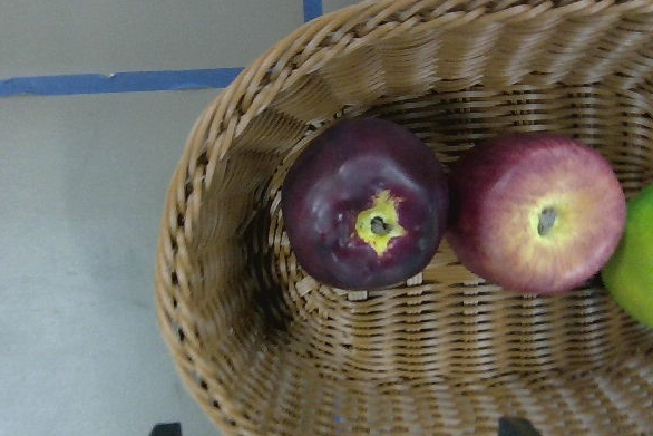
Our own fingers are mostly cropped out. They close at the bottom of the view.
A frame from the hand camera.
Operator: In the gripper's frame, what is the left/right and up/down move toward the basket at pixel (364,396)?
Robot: The gripper should go 1.0 inches right and 1.8 inches down.
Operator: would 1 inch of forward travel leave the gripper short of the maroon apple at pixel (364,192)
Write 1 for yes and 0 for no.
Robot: 1
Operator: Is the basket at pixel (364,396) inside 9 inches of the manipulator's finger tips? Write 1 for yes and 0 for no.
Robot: 1
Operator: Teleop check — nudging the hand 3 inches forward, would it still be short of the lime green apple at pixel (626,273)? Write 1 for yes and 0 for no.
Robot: 1
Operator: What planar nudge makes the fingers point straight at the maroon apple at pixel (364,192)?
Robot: Move 0.6 inches right and 2.9 inches up.
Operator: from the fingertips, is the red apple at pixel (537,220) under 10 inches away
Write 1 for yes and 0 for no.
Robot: 1
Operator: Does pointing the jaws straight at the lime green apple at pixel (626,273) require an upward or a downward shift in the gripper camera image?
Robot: That's a move up.
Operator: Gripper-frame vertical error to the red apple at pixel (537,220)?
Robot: You'd move 2.4 inches up.
